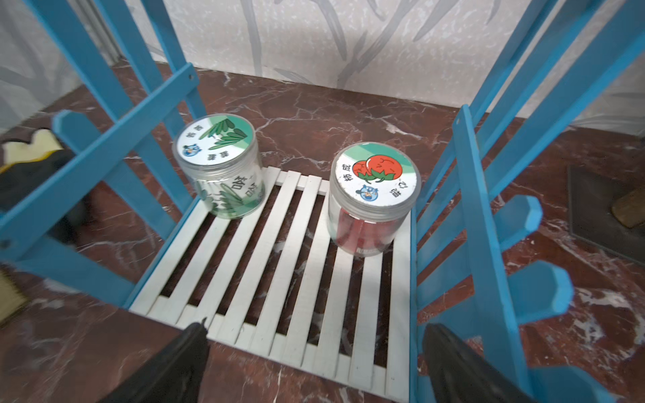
(1) So how far away from us is the spot at pixel (436, 253) in this picture?
Solution: 21.6 cm
(2) How far from the spot at pixel (387, 254) is the spot at pixel (436, 253)?
Solution: 7.0 cm
(3) Tell me: the spot at pixel (273, 70) or the spot at pixel (387, 254), which is nearer the camera?
Solution: the spot at pixel (387, 254)
(4) How far back from the lens is the spot at pixel (336, 166)?
Solution: 21.7 cm
(5) Need the closer of the spot at pixel (285, 20) and the spot at pixel (95, 29) to the camera.
Solution: the spot at pixel (285, 20)
(6) Report the depth value at the spot at pixel (196, 35).
Solution: 52.8 cm
(7) For the log: distance between the spot at pixel (196, 35) and the spot at pixel (336, 166)?
Solution: 54.4 cm
